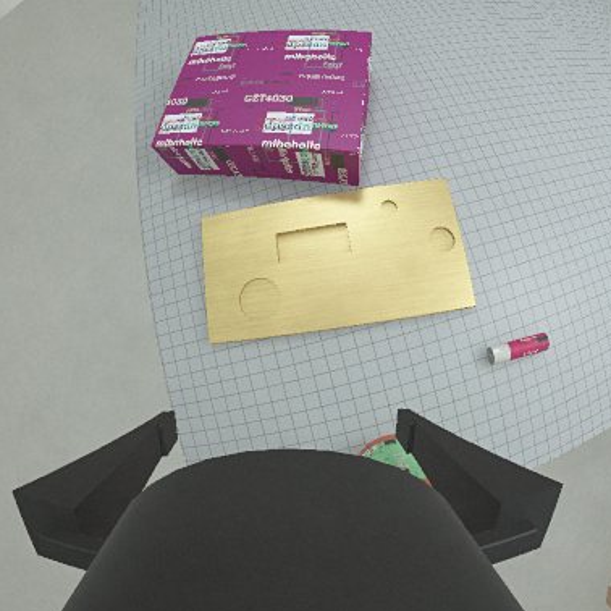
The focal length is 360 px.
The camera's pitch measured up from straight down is 10°.
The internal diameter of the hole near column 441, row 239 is 2.1 centimetres.
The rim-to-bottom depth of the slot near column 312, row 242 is 0.7 centimetres.
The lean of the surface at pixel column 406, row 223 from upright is 90°.
